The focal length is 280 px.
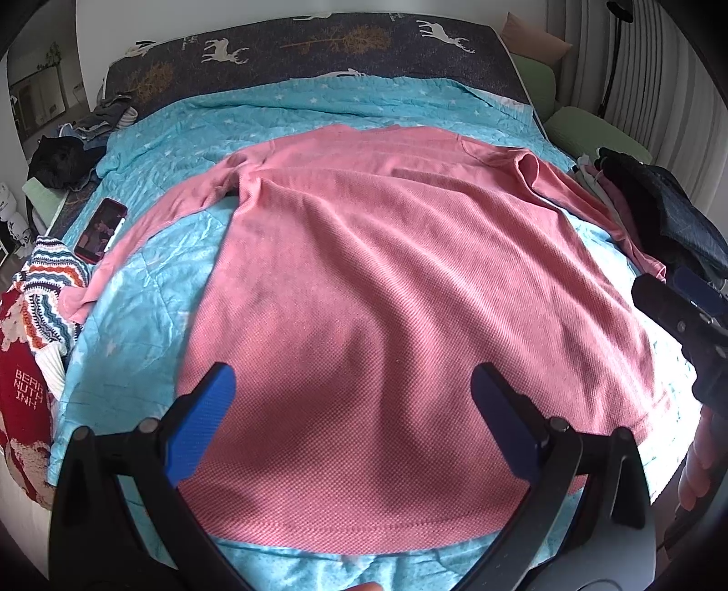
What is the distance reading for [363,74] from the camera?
2.548 ft

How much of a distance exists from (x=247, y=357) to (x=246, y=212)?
16.7 centimetres

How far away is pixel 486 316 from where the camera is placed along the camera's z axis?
0.163m

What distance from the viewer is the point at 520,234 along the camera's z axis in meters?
0.222

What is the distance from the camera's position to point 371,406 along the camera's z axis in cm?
13.3

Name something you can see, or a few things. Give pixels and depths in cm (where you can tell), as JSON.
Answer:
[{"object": "pink long-sleeved shirt", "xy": [387, 282], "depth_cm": 18.3}, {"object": "blue bedspread", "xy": [150, 318], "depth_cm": 18.9}, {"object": "phone", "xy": [100, 225]}]

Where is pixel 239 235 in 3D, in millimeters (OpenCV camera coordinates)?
(-103, -47, 238)

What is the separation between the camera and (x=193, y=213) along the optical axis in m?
0.289

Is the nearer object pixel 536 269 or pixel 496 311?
pixel 496 311

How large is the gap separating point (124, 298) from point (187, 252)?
8.8 centimetres

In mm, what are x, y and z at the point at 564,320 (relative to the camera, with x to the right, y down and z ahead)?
(158, 25, 164)

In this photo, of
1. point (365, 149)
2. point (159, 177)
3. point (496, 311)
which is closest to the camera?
point (496, 311)

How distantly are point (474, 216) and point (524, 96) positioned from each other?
112.2cm

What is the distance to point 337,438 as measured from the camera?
0.400 ft

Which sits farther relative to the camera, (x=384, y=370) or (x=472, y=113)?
(x=472, y=113)

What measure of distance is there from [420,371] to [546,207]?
0.862 ft

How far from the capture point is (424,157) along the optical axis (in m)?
0.339

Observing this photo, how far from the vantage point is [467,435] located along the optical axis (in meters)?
0.118
